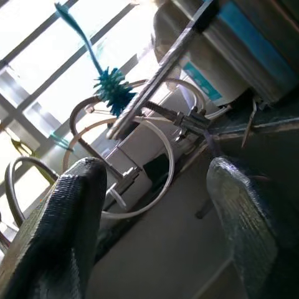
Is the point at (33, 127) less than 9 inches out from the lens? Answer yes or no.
No.
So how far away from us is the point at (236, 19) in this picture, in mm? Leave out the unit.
348
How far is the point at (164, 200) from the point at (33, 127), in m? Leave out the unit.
0.354
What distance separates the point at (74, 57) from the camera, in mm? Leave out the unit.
599
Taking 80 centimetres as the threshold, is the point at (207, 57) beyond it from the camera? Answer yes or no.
No.
